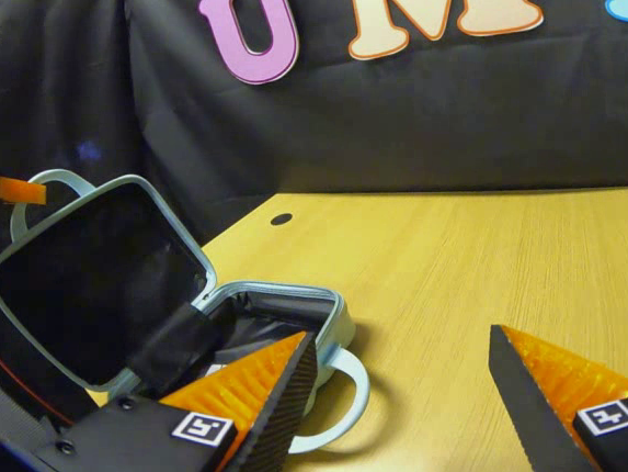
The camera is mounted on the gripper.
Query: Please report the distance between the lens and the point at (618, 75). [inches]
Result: 13.9 inches
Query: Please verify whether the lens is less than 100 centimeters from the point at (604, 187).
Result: Yes
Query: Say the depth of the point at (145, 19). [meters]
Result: 0.725 meters
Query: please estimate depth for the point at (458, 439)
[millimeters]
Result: 266 millimeters
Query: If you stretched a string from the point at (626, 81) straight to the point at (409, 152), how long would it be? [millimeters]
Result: 442 millimeters
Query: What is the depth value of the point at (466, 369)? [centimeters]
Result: 33.4 centimeters
